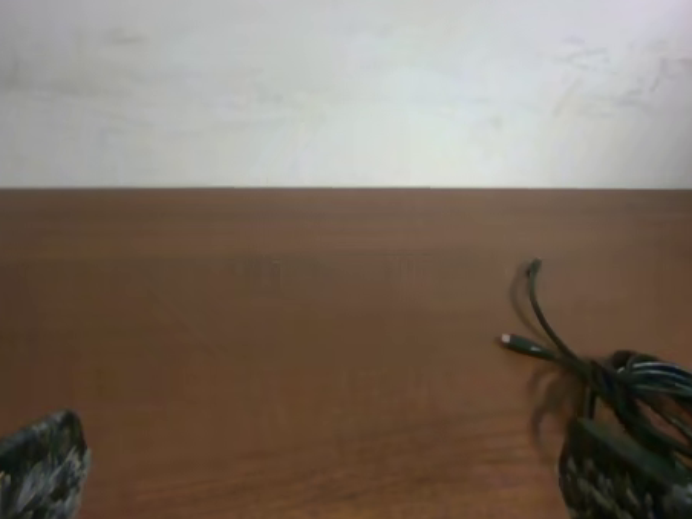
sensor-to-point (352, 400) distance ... 0.372m
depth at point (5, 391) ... 0.337m
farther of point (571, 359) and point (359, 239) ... Point (359, 239)
